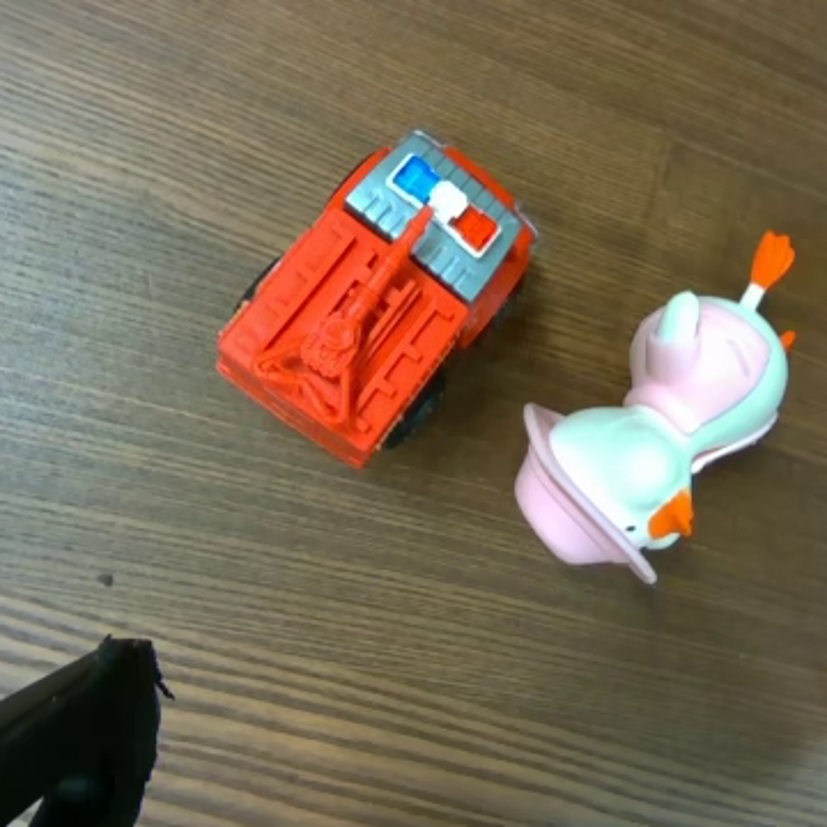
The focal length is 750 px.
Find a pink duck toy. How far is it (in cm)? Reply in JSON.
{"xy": [603, 485], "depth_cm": 21.8}
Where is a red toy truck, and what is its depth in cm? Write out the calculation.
Location: (393, 283)
Endpoints: (304, 237), (456, 348)
Span in pixels = sqrt((456 - 304)**2 + (348 - 237)**2) = 188 px
Real span ~ 4.6 cm
Distance = focal length * real span / span in pixels = 750 * 4.6 / 188 = 18.4 cm
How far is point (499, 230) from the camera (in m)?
0.191
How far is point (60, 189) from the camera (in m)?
0.227
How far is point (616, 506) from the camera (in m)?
0.218
